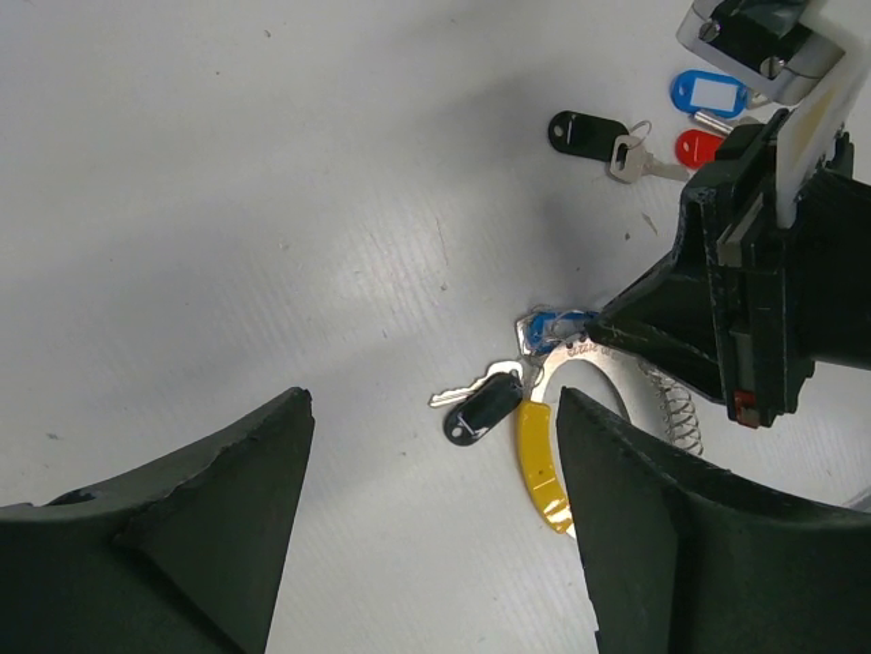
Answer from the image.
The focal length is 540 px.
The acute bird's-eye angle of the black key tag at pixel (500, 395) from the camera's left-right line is 39°.
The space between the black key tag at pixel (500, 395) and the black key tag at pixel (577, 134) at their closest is 12.1 centimeters.
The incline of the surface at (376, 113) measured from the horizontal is 0°.
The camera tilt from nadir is 14°.
